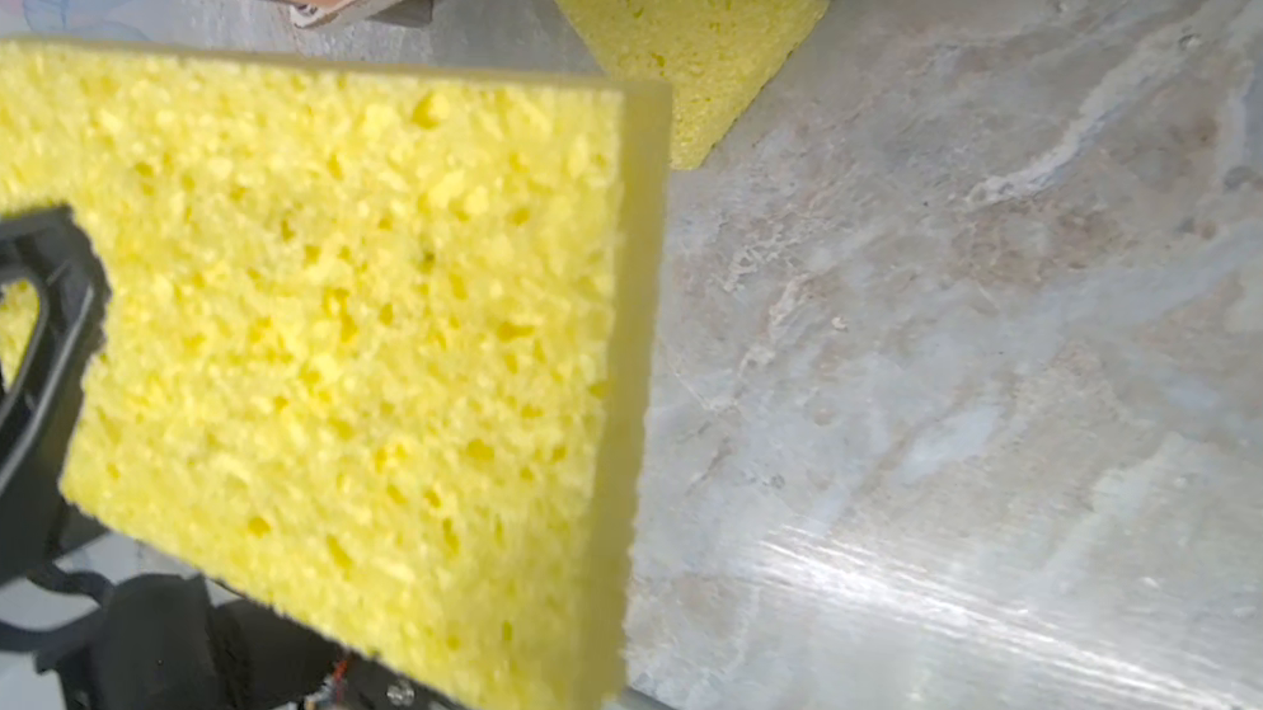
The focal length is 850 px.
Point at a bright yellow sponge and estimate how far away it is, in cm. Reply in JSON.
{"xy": [378, 244], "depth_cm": 10.5}
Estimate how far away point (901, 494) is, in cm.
28.3
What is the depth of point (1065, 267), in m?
0.249
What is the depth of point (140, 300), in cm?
13.0
